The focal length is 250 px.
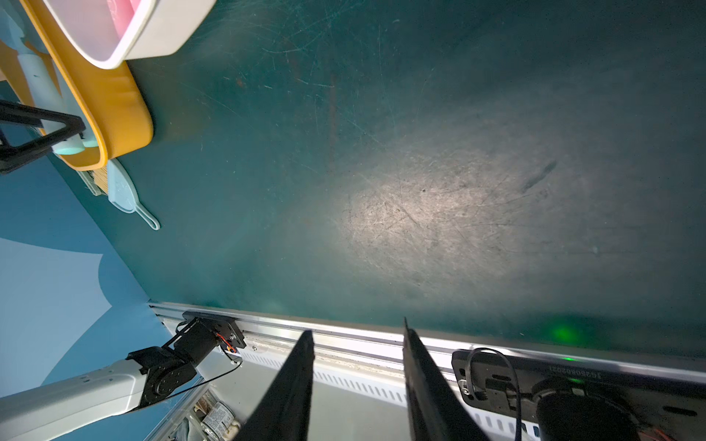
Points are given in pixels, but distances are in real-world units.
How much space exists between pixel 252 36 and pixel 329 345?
0.352m

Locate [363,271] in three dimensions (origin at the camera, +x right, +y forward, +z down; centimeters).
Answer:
(1.2, 26.6, 6.1)

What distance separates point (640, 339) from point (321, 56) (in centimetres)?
29.9

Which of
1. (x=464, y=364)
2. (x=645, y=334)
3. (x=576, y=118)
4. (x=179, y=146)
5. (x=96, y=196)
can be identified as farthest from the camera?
(x=96, y=196)

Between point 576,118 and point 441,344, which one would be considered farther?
point 441,344

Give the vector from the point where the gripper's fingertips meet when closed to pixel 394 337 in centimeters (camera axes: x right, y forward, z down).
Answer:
(4.8, 19.1, 8.6)

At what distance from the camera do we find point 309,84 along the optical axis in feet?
0.666

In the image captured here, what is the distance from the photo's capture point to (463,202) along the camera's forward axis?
0.189 metres

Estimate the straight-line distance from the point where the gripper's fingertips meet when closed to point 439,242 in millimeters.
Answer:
140

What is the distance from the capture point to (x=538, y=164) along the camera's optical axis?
158 millimetres

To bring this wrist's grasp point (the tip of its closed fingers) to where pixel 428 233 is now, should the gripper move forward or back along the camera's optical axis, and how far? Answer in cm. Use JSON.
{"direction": "forward", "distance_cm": 11.8}

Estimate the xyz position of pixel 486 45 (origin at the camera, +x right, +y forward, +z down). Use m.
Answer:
(0.078, 0.145, -0.090)

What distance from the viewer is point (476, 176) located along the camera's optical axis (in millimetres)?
177

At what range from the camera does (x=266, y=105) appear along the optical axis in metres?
0.229

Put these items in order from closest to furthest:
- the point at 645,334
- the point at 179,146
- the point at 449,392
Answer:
the point at 449,392
the point at 645,334
the point at 179,146

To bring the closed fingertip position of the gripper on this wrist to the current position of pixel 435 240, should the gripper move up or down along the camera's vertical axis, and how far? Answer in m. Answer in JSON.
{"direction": "up", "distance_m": 0.027}

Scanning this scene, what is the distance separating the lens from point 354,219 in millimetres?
241

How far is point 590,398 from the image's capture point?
0.201 metres

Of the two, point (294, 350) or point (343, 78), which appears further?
point (343, 78)

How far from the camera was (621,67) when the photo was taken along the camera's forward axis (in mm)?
125

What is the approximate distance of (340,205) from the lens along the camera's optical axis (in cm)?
24.1

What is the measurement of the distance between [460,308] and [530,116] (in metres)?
0.161

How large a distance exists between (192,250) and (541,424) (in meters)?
0.494

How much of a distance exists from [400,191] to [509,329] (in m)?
0.149

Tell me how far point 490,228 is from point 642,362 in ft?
0.455

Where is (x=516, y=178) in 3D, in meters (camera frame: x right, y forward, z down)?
(0.110, 0.167, -0.020)
